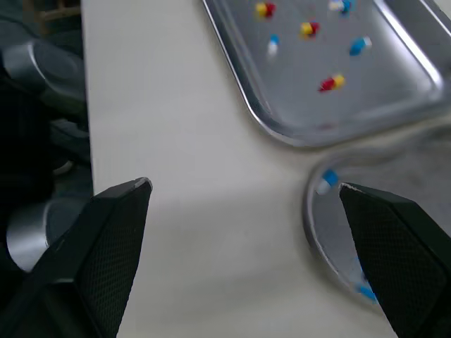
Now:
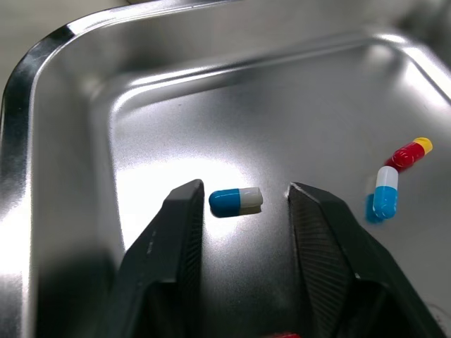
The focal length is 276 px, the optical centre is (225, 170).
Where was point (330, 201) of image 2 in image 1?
on the gripper
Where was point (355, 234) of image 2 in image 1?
on the gripper
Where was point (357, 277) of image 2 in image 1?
on the gripper
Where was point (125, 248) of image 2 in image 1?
out of view
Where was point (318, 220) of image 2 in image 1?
on the gripper
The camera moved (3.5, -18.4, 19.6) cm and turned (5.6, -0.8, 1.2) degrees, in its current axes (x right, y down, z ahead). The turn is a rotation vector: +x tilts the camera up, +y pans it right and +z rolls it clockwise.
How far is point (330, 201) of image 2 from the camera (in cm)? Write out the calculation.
In image 1: it moves with the camera, so can't triangulate
Depth ≈ 7.6 cm
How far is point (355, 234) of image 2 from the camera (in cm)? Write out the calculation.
In image 1: it moves with the camera, so can't triangulate
Depth ≈ 6.5 cm
